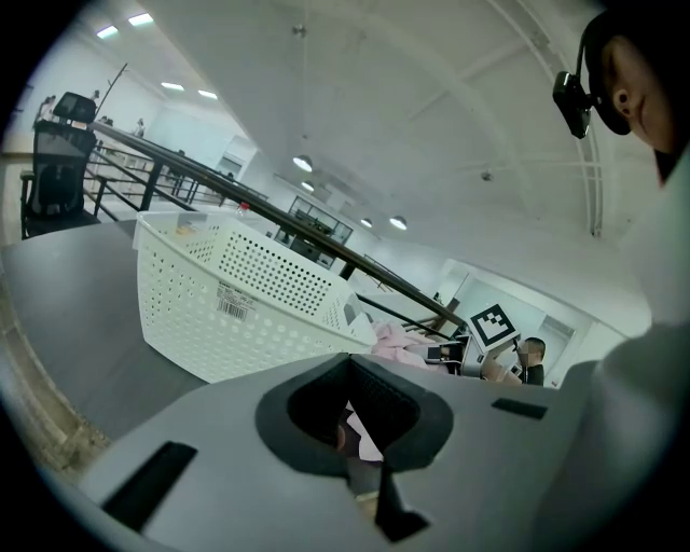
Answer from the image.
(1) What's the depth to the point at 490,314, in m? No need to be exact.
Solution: 0.20 m
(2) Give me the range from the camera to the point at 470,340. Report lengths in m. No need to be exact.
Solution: 0.21 m
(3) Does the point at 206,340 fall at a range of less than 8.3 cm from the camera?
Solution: no
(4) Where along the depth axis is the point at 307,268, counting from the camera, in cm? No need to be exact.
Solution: 40 cm
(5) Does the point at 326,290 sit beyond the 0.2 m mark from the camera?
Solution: yes
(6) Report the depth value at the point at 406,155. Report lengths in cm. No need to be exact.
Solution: 312 cm
